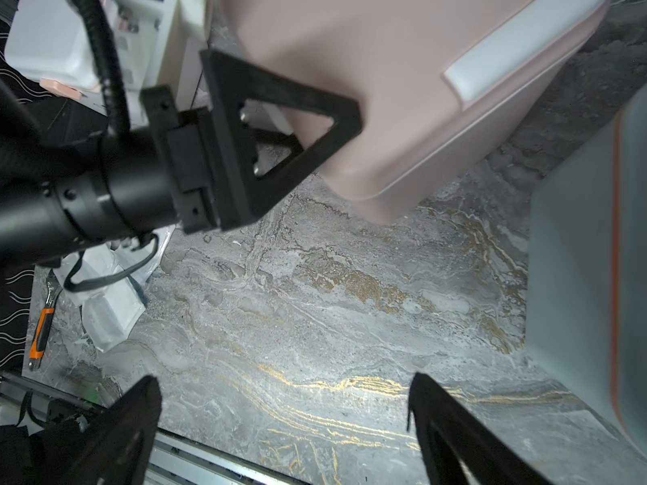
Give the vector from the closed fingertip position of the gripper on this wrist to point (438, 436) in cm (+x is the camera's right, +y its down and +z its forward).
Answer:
(4.5, 0.4, -0.9)

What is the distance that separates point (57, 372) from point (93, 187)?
0.54 metres

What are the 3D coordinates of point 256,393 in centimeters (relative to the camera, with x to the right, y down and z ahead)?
(-8.2, 16.7, 31.8)

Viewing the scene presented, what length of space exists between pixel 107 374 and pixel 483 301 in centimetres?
52.3

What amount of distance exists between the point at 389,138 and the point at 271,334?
25.3cm

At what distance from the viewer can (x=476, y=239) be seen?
0.895ft

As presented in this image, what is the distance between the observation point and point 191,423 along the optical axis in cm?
34.0

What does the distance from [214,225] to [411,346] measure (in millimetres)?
227

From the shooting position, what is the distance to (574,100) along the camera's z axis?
26.4cm

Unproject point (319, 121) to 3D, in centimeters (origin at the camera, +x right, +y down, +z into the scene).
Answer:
(-0.3, -6.0, 14.6)

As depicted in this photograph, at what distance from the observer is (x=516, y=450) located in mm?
248

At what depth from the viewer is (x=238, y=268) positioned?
0.34 meters

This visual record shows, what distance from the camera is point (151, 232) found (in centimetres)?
15.1

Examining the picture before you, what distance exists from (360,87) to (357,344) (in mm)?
228

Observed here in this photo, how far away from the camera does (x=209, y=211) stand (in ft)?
0.40

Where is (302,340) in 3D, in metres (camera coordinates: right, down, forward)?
(-0.026, 0.103, 0.308)

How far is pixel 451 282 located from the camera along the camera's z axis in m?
0.27

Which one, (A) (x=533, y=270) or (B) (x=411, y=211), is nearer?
(A) (x=533, y=270)

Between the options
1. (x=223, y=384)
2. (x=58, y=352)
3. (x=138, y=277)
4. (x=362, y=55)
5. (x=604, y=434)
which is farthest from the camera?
(x=58, y=352)

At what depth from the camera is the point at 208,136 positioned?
0.12 metres

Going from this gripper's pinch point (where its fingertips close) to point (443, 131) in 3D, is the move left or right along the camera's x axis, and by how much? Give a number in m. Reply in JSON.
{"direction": "right", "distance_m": 0.071}

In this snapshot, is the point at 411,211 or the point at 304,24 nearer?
the point at 304,24

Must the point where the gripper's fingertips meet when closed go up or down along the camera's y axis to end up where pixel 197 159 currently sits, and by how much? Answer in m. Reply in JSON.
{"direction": "up", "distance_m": 0.084}

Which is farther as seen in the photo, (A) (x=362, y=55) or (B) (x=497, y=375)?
(B) (x=497, y=375)

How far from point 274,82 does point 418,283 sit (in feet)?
0.74

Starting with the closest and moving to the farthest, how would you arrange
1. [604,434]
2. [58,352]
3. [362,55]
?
[362,55] → [604,434] → [58,352]

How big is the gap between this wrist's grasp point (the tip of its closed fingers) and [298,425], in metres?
0.25
